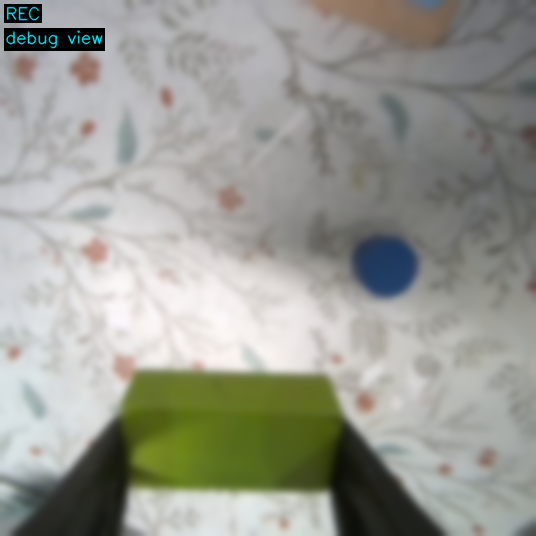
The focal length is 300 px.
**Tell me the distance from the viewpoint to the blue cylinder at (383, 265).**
15.7 cm.

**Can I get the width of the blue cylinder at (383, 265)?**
3.0 cm.

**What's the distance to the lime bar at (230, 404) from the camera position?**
8.2 cm.

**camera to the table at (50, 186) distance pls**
18.2 cm.

